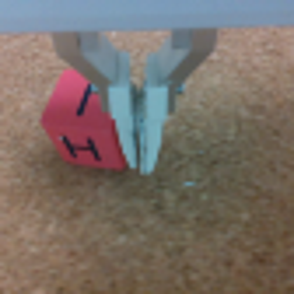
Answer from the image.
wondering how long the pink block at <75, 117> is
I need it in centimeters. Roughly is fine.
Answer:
Roughly 4 cm.
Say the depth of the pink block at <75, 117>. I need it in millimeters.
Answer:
Roughly 160 mm.
